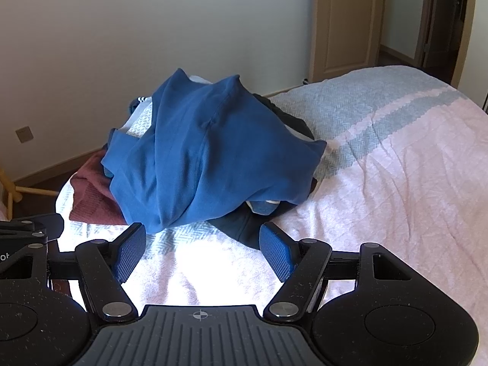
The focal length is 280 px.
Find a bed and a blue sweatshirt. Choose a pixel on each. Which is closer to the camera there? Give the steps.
Bed: at (410, 170), depth: about 61.8 cm
Blue sweatshirt: at (208, 155), depth: about 46.9 cm
Compare the depths: 46.9 < 61.8
Answer: blue sweatshirt
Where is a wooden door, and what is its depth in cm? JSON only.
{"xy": [341, 10], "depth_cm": 166.9}
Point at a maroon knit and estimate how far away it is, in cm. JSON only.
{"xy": [91, 193], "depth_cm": 59.4}
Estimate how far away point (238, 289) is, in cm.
46.6
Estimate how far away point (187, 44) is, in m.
1.528
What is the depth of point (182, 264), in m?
0.501
